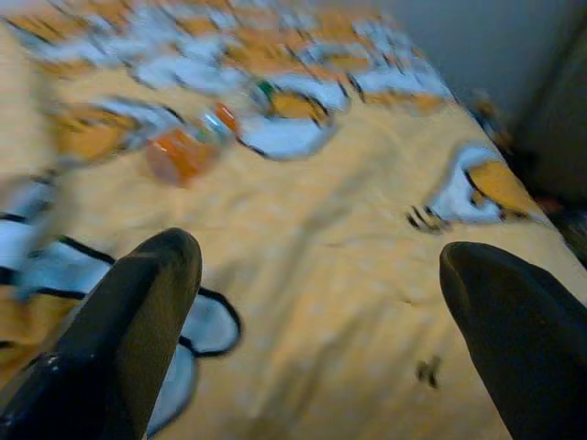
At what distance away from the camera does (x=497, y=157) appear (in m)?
0.486

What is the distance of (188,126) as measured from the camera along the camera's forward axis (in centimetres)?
38.4

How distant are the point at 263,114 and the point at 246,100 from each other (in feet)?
0.139

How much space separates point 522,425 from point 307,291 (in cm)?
23.4

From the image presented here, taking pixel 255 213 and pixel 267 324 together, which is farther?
pixel 255 213

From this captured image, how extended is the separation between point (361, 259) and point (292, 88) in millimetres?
326

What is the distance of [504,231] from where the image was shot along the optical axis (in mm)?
371

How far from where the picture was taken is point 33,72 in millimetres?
394

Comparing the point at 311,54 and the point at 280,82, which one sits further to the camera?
the point at 311,54

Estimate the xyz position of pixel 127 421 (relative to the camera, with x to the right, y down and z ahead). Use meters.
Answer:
(-0.029, 0.035, 0.064)

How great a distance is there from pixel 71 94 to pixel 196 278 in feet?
1.534

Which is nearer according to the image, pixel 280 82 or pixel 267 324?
pixel 267 324

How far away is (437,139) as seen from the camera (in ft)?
1.582

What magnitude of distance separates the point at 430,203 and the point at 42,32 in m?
0.686

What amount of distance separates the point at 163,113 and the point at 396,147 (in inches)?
11.19

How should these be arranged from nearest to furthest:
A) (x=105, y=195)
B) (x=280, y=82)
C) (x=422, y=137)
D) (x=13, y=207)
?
(x=13, y=207) → (x=105, y=195) → (x=422, y=137) → (x=280, y=82)

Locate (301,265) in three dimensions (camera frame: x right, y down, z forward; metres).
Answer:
(0.007, 0.040, 0.313)

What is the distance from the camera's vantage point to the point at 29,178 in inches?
11.06

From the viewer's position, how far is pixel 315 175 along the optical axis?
0.388 m

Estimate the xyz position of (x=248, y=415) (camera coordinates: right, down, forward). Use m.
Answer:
(-0.034, 0.151, 0.284)

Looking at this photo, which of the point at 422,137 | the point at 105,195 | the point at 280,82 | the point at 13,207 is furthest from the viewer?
the point at 280,82

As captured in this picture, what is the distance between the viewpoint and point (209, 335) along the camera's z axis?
282mm

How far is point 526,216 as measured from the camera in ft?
1.298
